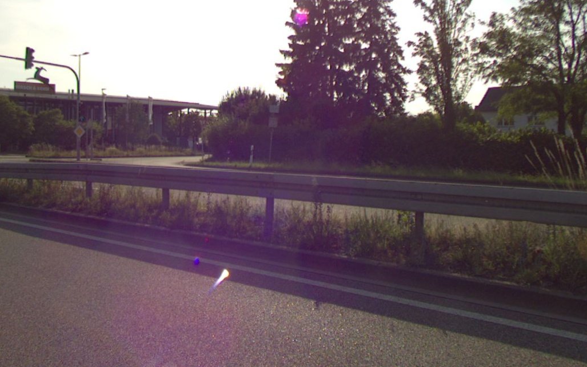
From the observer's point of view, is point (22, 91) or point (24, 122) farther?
point (22, 91)

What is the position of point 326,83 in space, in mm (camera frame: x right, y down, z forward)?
(2428, -7369, 43163)

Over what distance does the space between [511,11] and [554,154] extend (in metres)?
7.26

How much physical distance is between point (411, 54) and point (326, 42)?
13.8 m

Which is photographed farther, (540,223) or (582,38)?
(582,38)

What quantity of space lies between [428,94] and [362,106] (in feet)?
45.7

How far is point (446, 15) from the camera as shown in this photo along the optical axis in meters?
31.2

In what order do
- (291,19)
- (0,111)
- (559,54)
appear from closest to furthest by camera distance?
1. (559,54)
2. (291,19)
3. (0,111)

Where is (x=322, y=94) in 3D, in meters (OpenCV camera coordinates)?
(2.15, -6.62, 43.39)

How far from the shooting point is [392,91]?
44519mm

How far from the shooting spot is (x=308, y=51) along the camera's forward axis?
43.7 metres

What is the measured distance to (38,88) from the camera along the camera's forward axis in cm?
7269

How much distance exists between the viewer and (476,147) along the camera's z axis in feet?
96.3

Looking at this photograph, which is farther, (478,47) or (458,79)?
(458,79)

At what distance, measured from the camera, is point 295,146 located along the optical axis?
3586 centimetres

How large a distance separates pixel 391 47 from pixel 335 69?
17.9ft

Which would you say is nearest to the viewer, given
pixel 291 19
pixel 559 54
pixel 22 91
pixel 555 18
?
pixel 559 54

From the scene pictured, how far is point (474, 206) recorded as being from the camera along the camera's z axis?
5753 mm

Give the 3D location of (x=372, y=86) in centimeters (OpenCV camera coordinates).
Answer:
(586, -711, 4302)

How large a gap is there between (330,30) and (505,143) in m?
19.8

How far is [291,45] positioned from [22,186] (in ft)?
118

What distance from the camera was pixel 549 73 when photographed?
97.2 feet

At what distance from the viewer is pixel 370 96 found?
45.1 m
